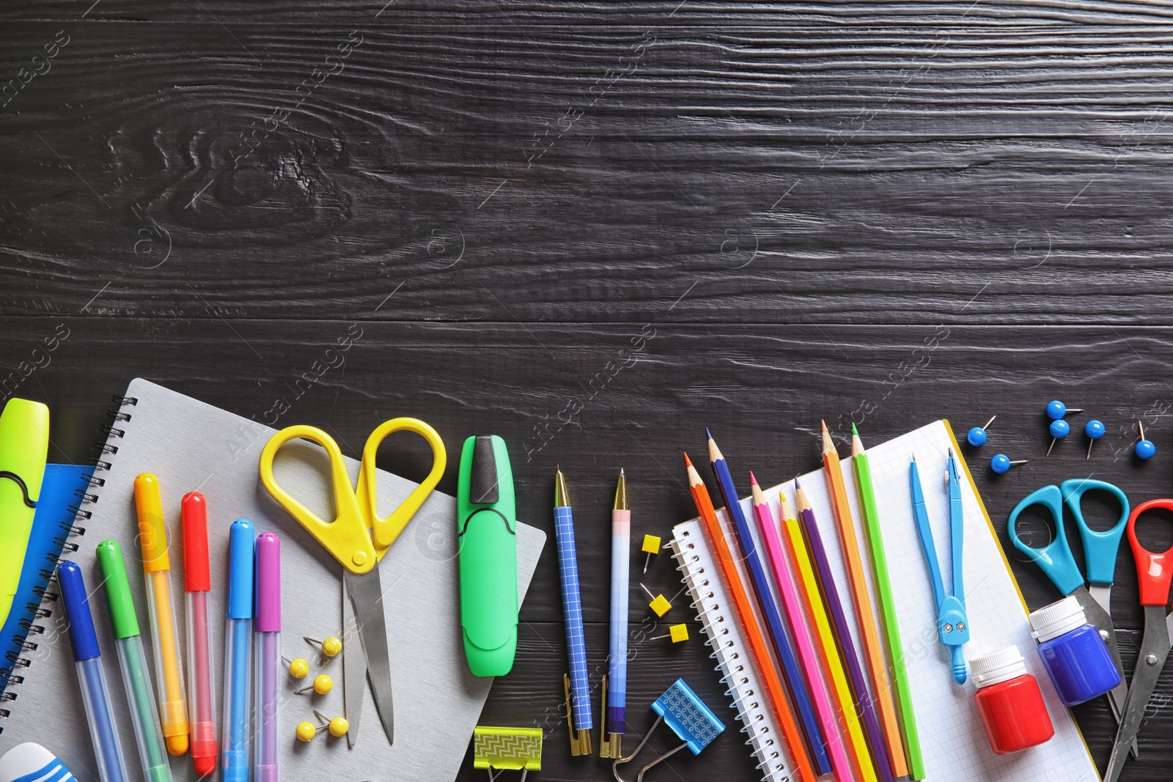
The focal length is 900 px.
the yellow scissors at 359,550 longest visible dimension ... 0.149 m
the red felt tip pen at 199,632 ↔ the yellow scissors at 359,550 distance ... 0.083 m
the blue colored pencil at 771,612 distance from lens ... 0.433 m
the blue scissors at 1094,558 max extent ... 0.134 m
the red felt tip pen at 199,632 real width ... 0.011 m
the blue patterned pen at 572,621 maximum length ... 0.137 m
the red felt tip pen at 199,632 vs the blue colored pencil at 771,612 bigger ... the blue colored pencil
